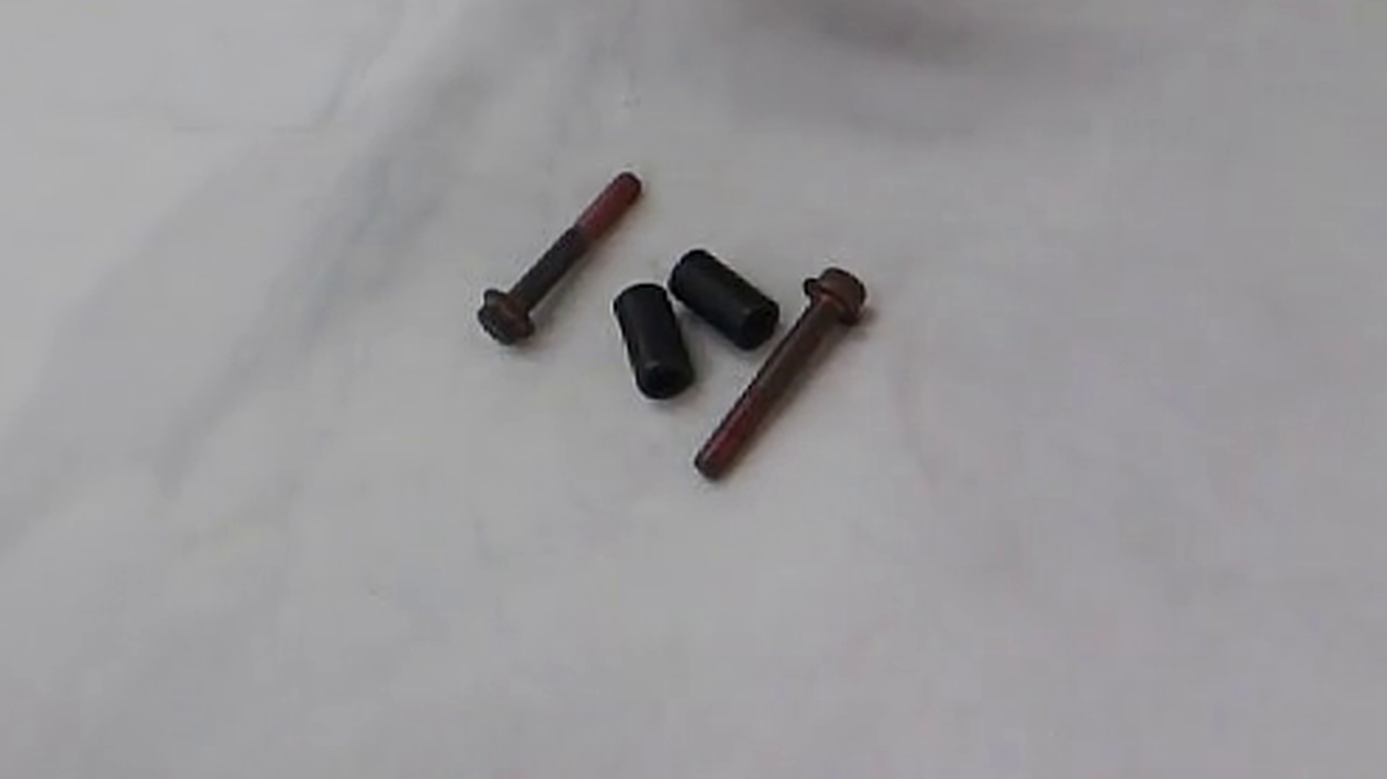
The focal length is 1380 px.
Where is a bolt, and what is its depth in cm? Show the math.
Pixel: (505, 313)
Opposite edges: (490, 332), (641, 181)
Size in pixels = √((641 − 490)² + (332 − 181)²) = 214 px
True size ≈ 7.6 cm
Distance = focal length × true size ÷ size in pixels = 1380 × 7.6 ÷ 214 = 49.0 cm
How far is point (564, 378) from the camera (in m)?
0.45
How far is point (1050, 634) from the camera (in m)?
0.36
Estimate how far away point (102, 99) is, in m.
0.60
